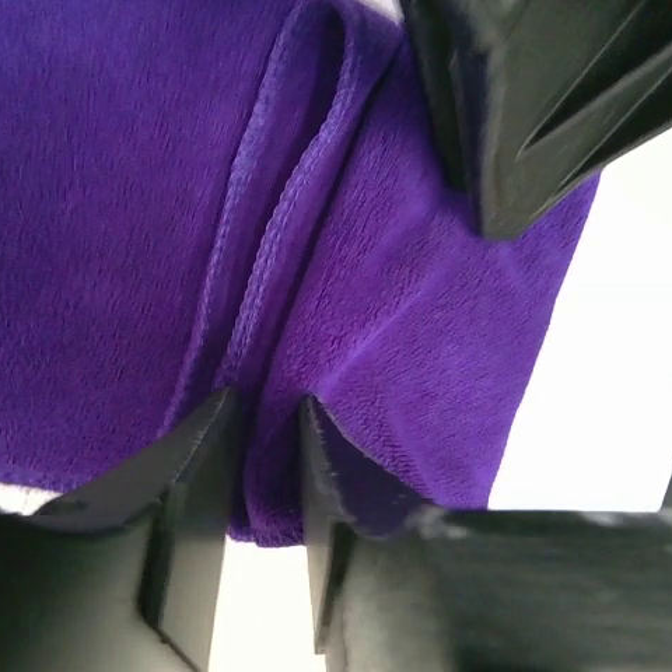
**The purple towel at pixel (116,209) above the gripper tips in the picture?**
Yes

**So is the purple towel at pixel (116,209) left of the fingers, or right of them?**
Left

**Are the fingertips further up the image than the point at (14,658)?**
Yes

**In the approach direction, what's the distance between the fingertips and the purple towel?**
Approx. 1.3 inches

